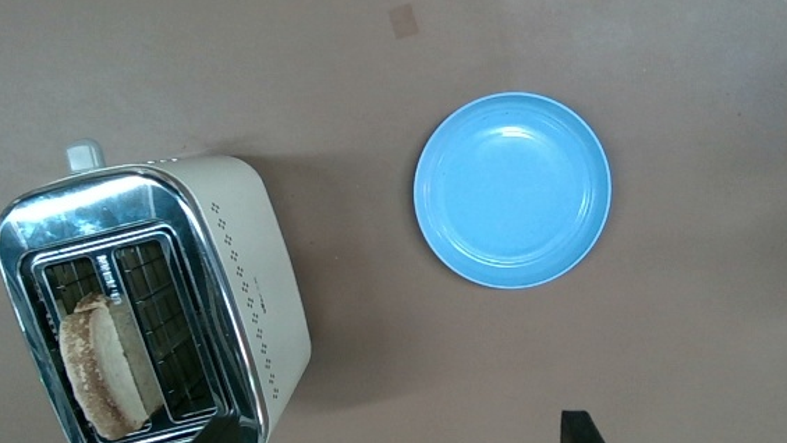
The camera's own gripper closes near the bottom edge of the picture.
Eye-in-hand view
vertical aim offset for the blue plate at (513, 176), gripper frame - Up by 7.3 centimeters.
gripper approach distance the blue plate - 39.9 centimeters.
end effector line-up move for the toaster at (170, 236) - Left by 18.2 centimeters; up by 3.1 centimeters.
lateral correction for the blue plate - Right.
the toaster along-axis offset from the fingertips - 22.3 centimeters.
